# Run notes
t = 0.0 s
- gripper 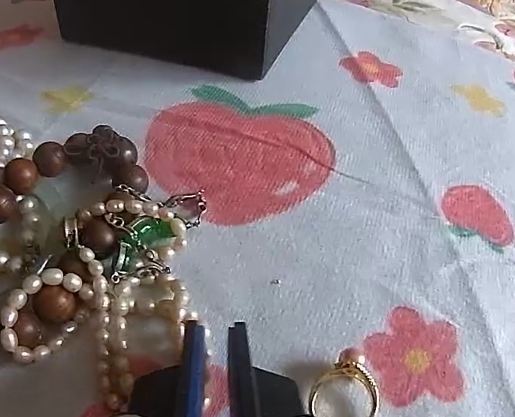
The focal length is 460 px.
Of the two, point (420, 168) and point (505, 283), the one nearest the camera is point (505, 283).
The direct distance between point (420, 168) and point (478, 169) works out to 3.1cm.
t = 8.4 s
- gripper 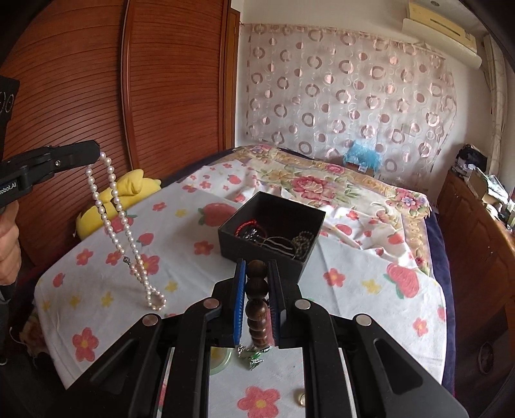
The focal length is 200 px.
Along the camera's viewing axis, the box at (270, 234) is 35.2cm out.
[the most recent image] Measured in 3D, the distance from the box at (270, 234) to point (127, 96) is 86.0cm.
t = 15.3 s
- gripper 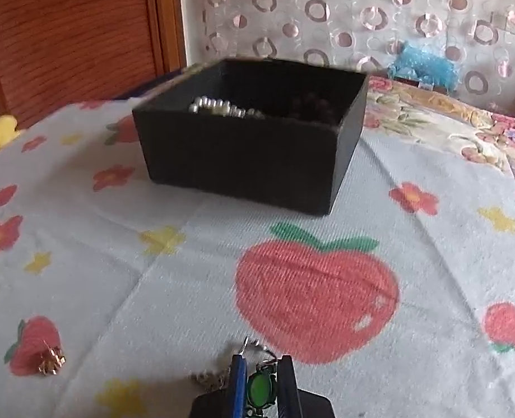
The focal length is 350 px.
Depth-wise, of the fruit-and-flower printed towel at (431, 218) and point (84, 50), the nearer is the fruit-and-flower printed towel at (431, 218).
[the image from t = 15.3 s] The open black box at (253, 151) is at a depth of 18.9cm.
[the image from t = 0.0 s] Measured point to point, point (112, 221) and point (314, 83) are 13.2cm apart.
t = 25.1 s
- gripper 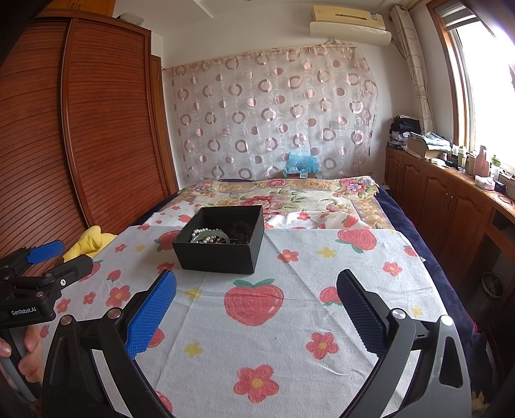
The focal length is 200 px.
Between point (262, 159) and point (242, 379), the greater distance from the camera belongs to point (262, 159).
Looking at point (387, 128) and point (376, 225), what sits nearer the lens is point (376, 225).
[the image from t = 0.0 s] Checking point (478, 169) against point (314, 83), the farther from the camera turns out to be point (314, 83).
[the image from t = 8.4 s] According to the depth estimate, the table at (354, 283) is 26.8cm from the camera.
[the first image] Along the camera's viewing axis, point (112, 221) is 14.6cm out.
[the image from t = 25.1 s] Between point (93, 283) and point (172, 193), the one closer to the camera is point (93, 283).
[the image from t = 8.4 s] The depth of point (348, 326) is 6.6cm.
